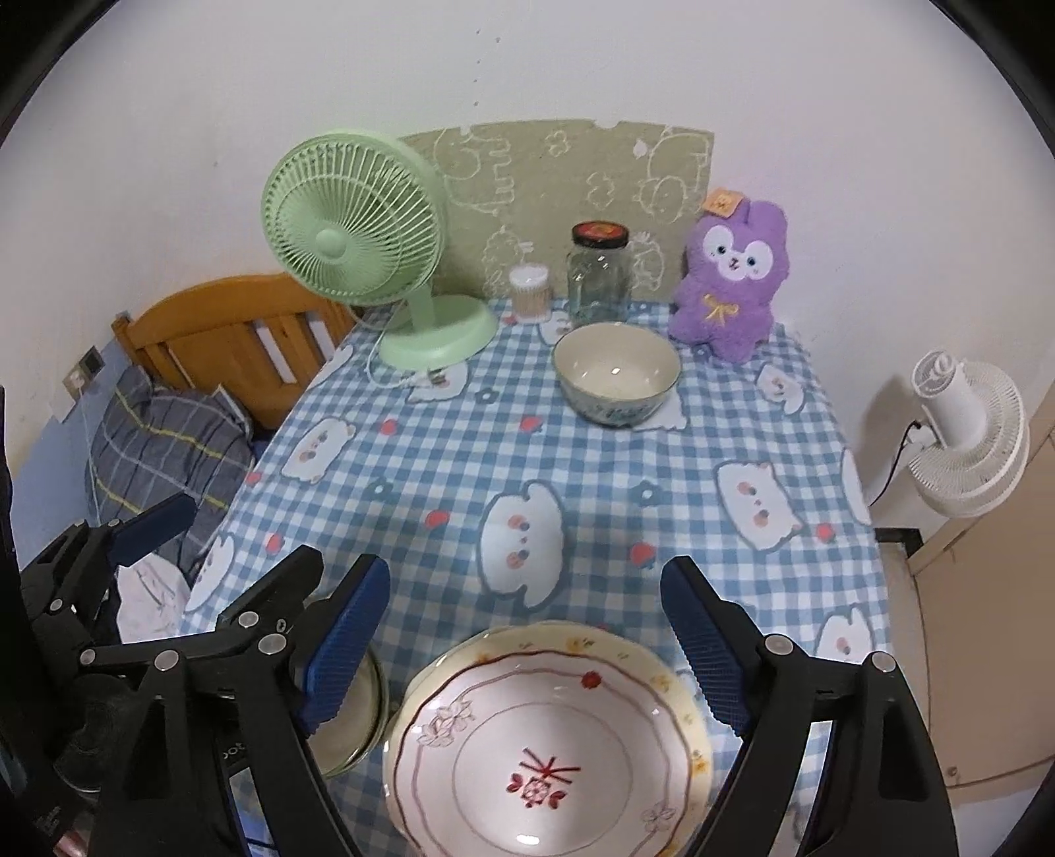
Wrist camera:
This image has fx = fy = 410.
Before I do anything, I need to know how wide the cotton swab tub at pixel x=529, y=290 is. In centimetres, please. Close to 5 centimetres.
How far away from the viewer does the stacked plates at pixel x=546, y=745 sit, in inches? Maybe 8 inches.
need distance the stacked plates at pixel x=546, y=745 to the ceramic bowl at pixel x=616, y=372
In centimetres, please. It's about 36 centimetres.
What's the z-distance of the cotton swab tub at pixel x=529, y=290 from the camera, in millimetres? Its depth is about 512 millimetres.
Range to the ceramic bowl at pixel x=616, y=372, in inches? It's 17 inches away.
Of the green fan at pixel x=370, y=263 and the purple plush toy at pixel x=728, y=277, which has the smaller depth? I'd say the green fan.
